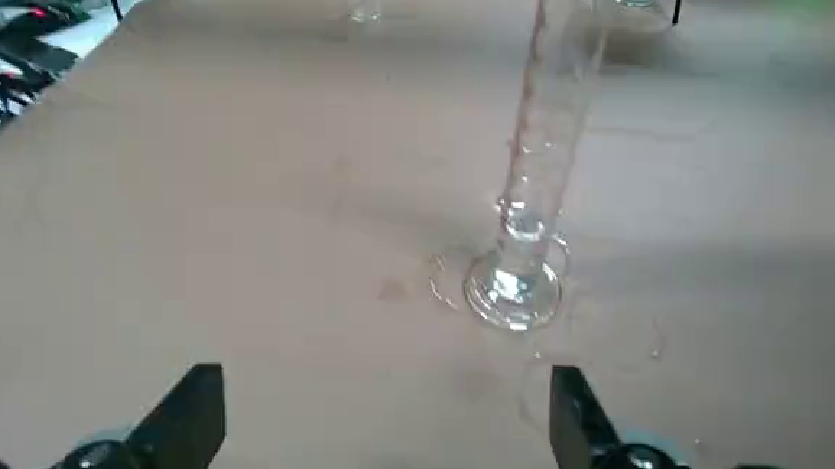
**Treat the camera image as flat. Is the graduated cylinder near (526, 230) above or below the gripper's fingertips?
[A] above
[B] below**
[A] above

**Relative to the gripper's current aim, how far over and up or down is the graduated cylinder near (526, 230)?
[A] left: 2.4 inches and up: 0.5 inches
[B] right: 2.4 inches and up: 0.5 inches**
[B] right: 2.4 inches and up: 0.5 inches

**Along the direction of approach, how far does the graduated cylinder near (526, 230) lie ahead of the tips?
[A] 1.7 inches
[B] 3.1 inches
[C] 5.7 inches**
[C] 5.7 inches

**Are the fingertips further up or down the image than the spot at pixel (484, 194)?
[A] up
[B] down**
[B] down

